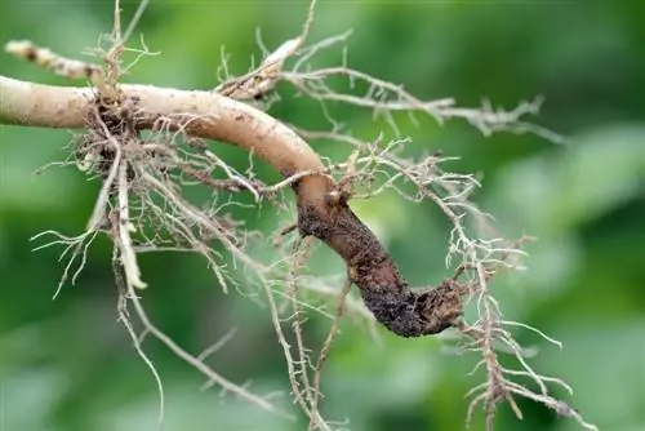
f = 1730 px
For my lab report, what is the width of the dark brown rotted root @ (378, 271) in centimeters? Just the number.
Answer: 0.8
